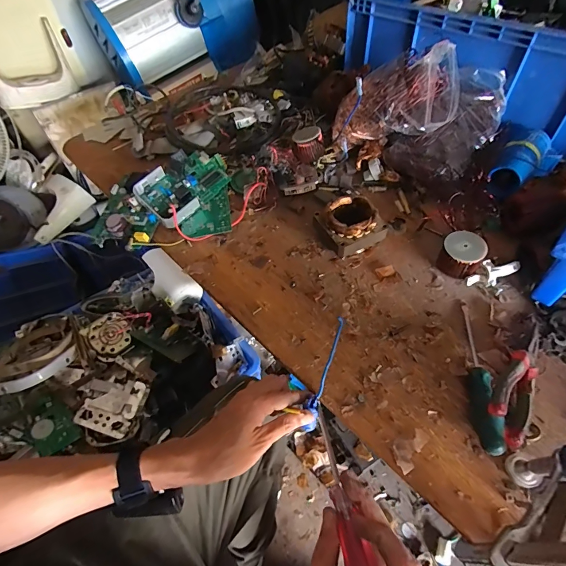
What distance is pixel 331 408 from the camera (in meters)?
0.399

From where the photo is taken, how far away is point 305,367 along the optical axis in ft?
1.395

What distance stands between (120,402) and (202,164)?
0.488 metres

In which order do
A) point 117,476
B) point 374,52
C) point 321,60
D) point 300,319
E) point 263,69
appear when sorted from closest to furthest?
point 117,476
point 300,319
point 374,52
point 321,60
point 263,69

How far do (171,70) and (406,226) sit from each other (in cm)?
95.6

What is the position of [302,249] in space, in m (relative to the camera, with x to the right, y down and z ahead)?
(0.029, -0.051, 0.538)

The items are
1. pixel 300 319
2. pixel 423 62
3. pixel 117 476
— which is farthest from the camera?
pixel 423 62

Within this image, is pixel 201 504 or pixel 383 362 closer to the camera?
pixel 383 362

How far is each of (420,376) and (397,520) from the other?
2.452 ft

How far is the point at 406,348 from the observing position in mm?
430

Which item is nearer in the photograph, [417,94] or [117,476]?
[117,476]

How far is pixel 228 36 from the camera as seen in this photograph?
3.526 feet

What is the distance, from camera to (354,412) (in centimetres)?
39.2

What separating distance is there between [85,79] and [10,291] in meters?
0.751

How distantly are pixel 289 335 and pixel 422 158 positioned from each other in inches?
14.26

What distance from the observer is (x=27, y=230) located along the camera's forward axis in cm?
112.9

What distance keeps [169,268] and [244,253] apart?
1.399ft

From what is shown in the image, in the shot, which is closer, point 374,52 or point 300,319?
point 300,319

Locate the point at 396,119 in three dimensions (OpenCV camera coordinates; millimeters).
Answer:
(180, -260, 559)

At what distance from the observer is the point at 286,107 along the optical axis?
737mm

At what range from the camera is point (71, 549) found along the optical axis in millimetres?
428

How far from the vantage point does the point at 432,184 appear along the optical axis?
57.1 cm

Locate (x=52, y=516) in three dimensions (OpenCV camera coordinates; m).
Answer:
(-0.220, 0.223, 0.336)
